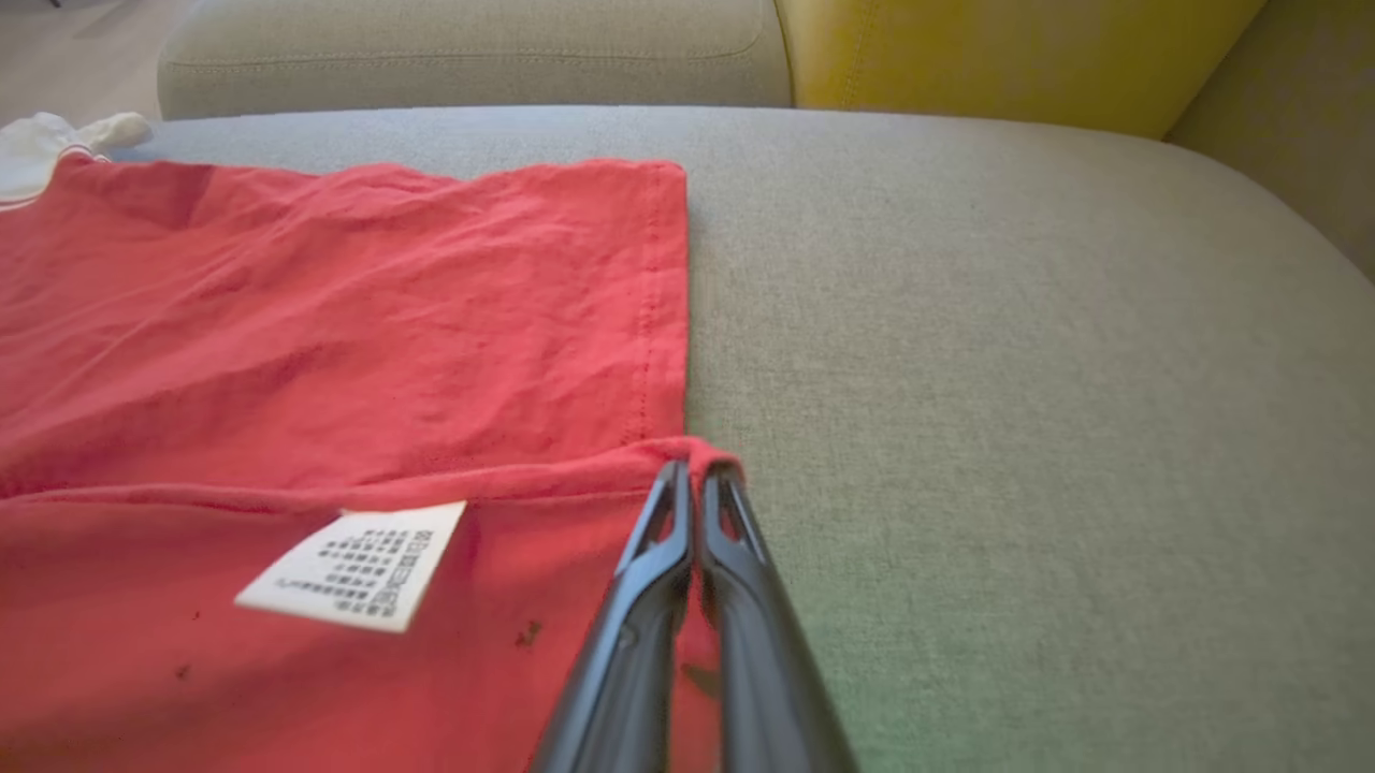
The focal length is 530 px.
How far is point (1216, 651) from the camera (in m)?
0.14
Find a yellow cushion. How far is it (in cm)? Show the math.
Position in the image: (1081, 62)
Edge pixels: (792, 69), (1212, 69)
Size in the image = 1212 - 792 = 420 px
Actual size: about 31.7 cm
Distance from the camera = focal length * actual size / size in the image = 530 * 31.7 / 420 = 40.0 cm
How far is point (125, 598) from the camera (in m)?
0.13
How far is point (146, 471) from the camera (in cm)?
15.0
